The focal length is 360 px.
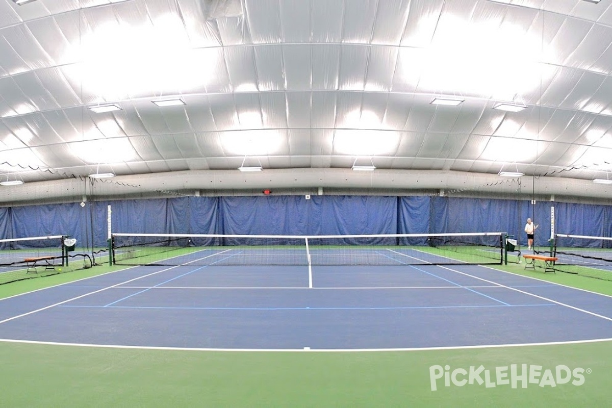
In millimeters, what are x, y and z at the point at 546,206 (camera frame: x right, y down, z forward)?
(16251, 189, 24375)

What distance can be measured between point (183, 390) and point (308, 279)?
6.62 meters

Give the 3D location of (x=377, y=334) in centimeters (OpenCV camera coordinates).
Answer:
(100, 182, 505)

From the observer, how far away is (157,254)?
60.6 ft

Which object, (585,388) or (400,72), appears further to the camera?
(400,72)

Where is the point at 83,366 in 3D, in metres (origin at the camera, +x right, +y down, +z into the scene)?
(-2.43, 1.78, 3.96)

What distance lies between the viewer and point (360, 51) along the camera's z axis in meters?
14.3

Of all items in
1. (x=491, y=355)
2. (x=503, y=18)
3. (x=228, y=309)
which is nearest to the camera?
(x=491, y=355)

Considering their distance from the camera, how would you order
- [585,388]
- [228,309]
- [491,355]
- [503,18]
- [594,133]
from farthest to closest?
[594,133]
[503,18]
[228,309]
[491,355]
[585,388]

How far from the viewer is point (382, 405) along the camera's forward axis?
3.09 meters

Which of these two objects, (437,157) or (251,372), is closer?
(251,372)

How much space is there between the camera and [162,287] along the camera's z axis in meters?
8.69

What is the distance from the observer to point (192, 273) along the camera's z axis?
1112 cm

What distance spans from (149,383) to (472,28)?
15.0 meters

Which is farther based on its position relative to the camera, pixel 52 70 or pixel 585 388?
pixel 52 70

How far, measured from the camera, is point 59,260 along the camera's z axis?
50.3 ft

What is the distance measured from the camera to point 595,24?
1353 cm

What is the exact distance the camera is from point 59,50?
46.8ft

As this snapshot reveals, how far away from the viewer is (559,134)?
61.9ft

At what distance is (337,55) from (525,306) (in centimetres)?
1140

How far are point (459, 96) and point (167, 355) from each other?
1576cm

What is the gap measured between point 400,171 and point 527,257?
1153cm

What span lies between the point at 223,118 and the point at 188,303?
1235 centimetres
